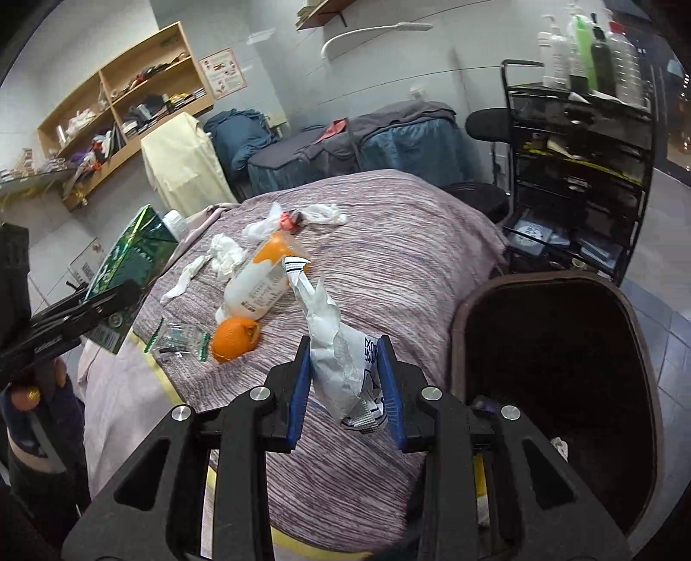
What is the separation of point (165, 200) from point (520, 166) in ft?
5.90

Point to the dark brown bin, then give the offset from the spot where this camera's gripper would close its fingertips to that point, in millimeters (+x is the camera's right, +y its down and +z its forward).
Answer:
(557, 367), offset (296, 88, 143)

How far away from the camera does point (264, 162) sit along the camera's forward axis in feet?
5.27

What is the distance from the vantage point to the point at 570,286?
21.1cm

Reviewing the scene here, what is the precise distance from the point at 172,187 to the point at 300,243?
150.5 centimetres

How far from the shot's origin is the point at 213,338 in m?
0.26

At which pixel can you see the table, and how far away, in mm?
(410,268), 231 mm

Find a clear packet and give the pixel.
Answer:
(179, 340)

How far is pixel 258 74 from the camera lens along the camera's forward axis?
219.5cm

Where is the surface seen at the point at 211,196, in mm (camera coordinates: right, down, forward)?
(-860, -523, 1478)

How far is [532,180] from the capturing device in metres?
0.49

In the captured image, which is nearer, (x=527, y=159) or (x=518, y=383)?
(x=518, y=383)

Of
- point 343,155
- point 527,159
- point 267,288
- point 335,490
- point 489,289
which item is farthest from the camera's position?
point 343,155

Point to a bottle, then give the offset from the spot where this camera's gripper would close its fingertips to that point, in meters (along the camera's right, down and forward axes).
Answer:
[263,276], offset (-0.092, -0.040, 0.153)

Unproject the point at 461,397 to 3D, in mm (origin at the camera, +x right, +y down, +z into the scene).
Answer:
(88, 92, 178)

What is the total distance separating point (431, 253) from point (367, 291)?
2.94 inches

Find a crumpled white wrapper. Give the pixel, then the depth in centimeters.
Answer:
(340, 353), 10.2 centimeters

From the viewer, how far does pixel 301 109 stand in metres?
2.21

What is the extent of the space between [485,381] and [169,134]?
6.487 feet

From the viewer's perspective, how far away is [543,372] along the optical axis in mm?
292

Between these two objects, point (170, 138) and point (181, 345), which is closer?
point (181, 345)

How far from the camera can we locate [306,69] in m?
1.68
